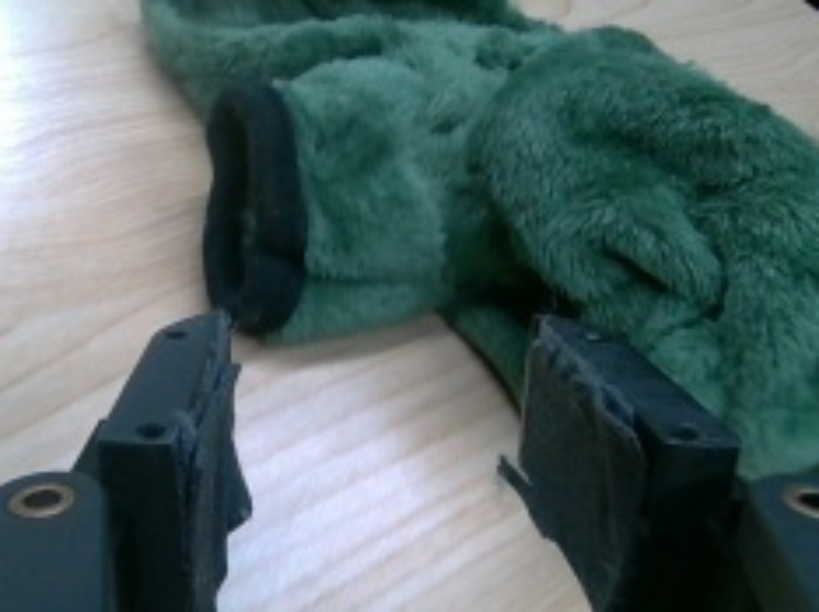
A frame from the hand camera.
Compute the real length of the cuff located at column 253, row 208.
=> 0.053 metres
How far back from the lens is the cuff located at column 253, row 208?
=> 0.154 metres
